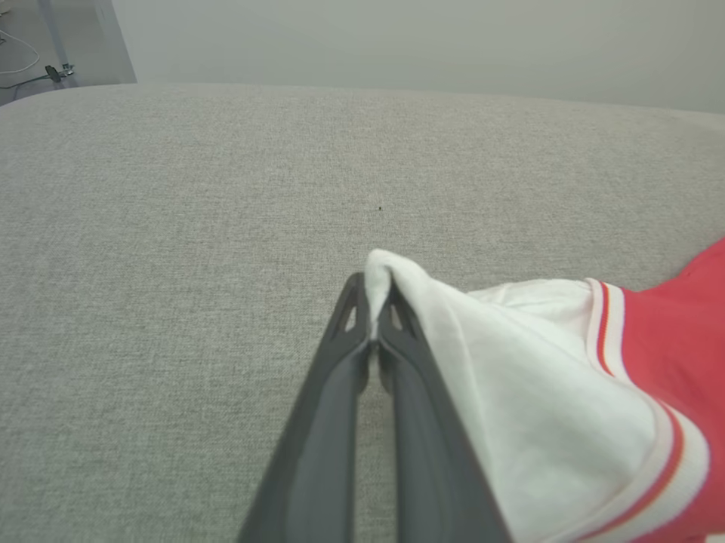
the surface at (667, 35) depth from viewpoint (cm):
53
distance the surface at (364, 467) to the surface at (331, 408) (cm):
8
depth diff the surface at (364, 467) - the surface at (331, 408) (cm):
7
dist the surface at (160, 150) to the surface at (674, 78) (cm):
77
distance from camera to the surface at (467, 90) (cm):
60
